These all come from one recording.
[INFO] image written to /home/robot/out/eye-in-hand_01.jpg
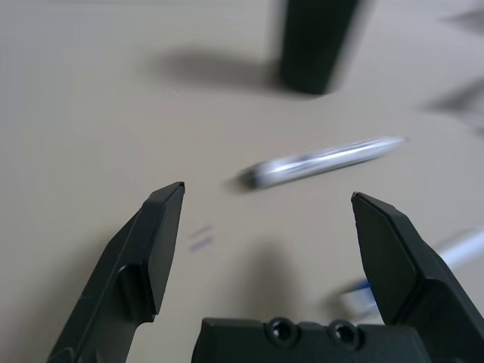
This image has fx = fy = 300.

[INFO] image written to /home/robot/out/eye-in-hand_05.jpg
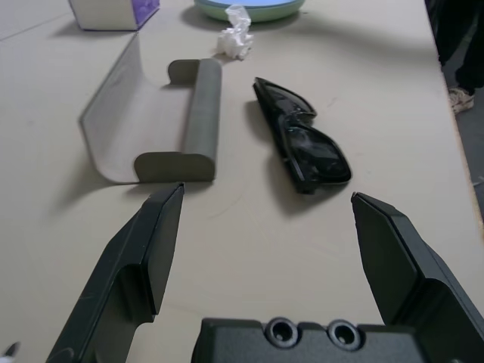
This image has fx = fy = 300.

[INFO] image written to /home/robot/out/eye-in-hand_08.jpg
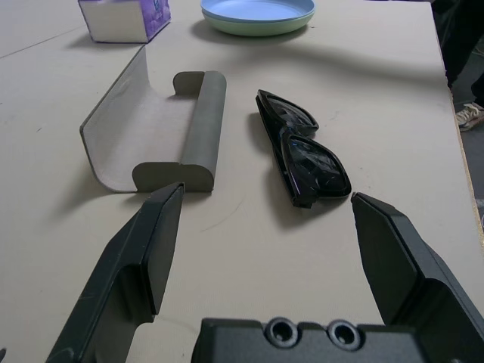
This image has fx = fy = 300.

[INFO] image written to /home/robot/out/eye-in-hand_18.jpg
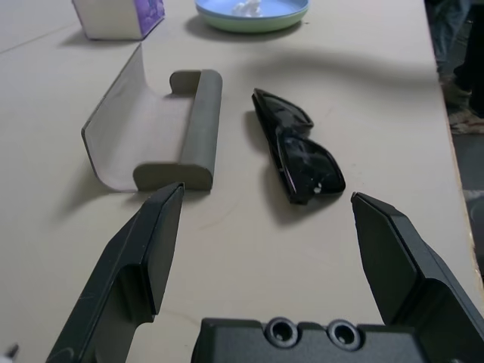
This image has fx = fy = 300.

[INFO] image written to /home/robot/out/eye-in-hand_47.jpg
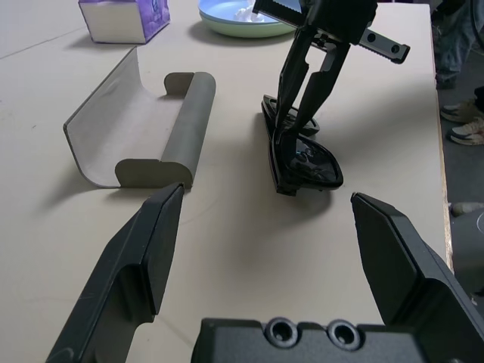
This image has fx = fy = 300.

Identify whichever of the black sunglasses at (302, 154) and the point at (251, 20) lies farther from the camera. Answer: The point at (251, 20)
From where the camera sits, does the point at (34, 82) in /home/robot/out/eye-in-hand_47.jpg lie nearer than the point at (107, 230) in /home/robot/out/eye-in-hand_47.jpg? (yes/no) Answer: No
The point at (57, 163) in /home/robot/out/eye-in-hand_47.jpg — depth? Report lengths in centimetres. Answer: Approx. 25.8 centimetres
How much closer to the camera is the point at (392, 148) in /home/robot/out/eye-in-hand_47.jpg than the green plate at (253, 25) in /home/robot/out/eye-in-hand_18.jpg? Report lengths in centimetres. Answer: 18.4 centimetres
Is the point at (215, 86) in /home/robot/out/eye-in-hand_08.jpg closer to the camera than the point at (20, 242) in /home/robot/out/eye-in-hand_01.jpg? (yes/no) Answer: No
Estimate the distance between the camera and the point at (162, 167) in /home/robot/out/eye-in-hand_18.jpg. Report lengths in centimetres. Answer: Approx. 20.9 centimetres
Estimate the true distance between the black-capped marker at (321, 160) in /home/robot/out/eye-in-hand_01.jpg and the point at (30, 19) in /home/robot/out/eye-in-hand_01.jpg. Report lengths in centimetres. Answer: Approx. 43.8 centimetres
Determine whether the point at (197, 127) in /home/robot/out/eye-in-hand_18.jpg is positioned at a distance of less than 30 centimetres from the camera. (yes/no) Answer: Yes
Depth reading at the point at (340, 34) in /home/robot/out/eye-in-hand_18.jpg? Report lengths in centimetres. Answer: Approx. 45.2 centimetres
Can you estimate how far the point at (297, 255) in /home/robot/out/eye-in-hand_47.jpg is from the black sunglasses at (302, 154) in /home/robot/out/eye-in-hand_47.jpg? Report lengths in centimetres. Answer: Approx. 8.4 centimetres
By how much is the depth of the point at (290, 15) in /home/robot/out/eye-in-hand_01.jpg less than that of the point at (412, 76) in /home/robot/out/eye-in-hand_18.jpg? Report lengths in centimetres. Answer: 12.7 centimetres
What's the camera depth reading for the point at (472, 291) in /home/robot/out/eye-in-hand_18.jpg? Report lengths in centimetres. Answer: Approx. 17.1 centimetres
